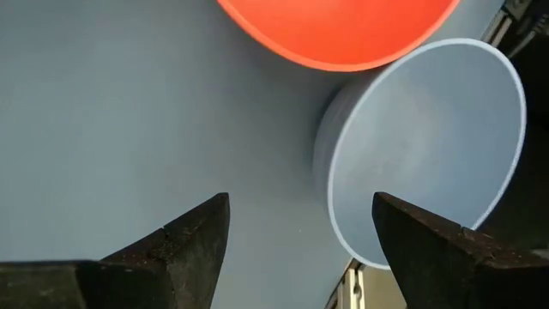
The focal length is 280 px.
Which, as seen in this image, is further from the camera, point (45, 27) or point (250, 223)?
point (250, 223)

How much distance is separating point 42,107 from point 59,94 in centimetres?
1.1

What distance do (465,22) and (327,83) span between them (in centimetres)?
14.6

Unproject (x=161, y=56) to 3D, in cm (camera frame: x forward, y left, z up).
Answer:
(16.3, 6.8, 5.9)

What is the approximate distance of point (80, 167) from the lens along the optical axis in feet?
0.536

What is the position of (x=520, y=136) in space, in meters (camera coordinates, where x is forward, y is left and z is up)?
(0.192, -0.171, 0.014)

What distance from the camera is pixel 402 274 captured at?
0.282 ft

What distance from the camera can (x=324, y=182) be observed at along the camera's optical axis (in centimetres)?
16.0

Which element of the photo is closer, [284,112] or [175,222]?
[175,222]

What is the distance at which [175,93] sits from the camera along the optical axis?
172mm

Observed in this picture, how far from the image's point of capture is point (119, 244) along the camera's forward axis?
0.187 m

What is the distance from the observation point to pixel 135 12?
15.2 centimetres

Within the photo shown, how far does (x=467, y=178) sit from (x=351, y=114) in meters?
0.144

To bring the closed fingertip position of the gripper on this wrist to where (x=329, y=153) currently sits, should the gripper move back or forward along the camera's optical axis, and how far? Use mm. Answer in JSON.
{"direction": "forward", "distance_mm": 45}

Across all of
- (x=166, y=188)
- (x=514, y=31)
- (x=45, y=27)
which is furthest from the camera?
(x=514, y=31)

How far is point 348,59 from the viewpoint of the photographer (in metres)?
0.139

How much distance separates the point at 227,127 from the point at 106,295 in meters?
0.157

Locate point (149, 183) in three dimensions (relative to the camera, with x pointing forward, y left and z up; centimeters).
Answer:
(18.2, 8.4, -1.7)

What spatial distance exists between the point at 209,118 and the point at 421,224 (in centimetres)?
14.5

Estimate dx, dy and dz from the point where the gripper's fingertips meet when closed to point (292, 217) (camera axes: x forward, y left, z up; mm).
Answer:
(129, -3, -33)

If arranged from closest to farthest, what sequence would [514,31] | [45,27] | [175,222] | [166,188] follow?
1. [175,222]
2. [45,27]
3. [166,188]
4. [514,31]

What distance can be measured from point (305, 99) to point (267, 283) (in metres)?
0.166

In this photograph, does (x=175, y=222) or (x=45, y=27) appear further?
(x=45, y=27)

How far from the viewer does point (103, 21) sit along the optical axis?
0.147 m

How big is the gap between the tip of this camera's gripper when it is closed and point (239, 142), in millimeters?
101

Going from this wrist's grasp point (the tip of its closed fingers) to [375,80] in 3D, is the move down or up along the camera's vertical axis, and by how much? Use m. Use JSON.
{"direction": "up", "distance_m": 0.059}

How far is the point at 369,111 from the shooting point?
0.765ft
